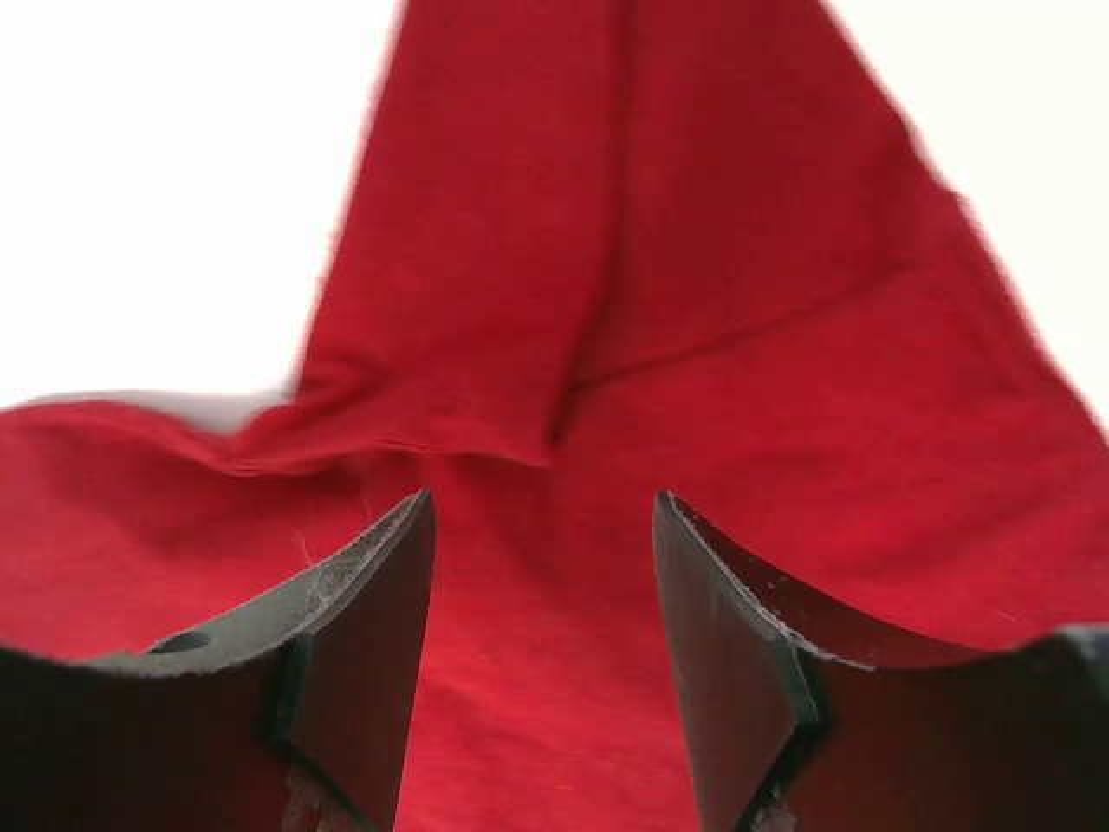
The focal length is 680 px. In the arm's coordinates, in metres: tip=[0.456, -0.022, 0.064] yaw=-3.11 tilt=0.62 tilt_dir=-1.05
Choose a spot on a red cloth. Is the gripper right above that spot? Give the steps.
Red cloth: at (652, 252)
Spot straight below the gripper: (597, 440)
Error right in the image ≈ 0.014 m
Error up in the image ≈ 0.053 m
Image right, in the arm's axes = (cos(yaw), sin(yaw)) = (cos(-3.11), sin(-3.11)) = (-1.000, -0.032)
Image up, in the arm's axes = (-sin(yaw), cos(yaw)) = (0.032, -1.000)
Move = error right × image right + error up × image up = 0.014 × (-1.000, -0.032) + 0.053 × (0.032, -1.000) = (-0.012, -0.053) m
New position = tip + move = (0.456, -0.022) + (-0.012, -0.053) = (0.444, -0.075) m
Length of the move = √((-0.012)² + (-0.053)²) = 0.054 m
Lined up (within 0.02 m)? 0.054 ≥ 0.02, so no
